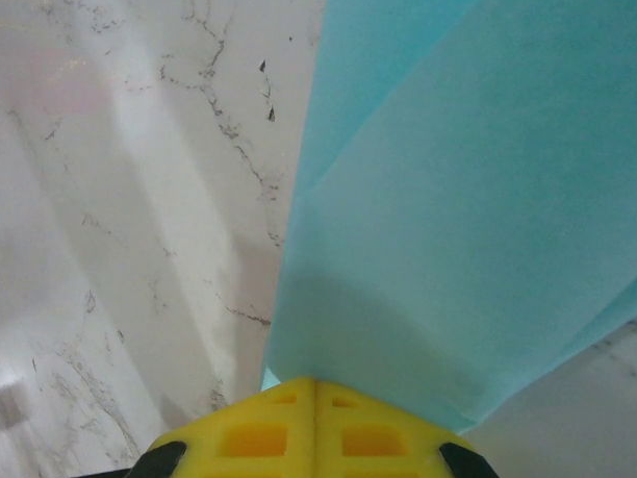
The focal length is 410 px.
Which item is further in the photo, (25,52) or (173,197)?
(25,52)

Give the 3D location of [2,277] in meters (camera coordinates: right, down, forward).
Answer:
(-0.201, 0.024, 0.255)

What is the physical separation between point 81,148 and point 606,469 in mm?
172

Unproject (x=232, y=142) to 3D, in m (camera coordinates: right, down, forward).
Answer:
(-0.020, -0.023, 0.098)

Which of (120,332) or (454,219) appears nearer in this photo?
(454,219)

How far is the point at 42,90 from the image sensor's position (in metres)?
0.162

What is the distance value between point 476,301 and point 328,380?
0.039 metres

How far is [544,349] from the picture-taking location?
0.061 m

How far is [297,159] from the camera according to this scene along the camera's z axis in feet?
0.282

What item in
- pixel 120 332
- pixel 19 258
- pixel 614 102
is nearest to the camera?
pixel 614 102

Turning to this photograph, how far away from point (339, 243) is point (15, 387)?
32.2 centimetres

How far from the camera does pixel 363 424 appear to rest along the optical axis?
0.071 m

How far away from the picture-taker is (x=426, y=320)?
7.2 cm

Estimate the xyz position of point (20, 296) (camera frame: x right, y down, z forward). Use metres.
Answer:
(-0.176, 0.034, 0.237)

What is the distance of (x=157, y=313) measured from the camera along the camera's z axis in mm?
135

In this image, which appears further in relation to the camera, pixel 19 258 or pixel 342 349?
pixel 19 258

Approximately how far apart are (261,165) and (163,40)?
0.048 metres

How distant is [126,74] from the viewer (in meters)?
0.121

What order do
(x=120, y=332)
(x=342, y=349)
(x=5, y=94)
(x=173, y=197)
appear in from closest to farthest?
(x=342, y=349)
(x=173, y=197)
(x=120, y=332)
(x=5, y=94)

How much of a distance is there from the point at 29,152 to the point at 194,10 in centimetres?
13.5

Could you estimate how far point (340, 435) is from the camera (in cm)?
6.8

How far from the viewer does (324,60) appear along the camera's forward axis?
76 millimetres

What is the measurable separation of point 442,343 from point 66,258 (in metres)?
0.173
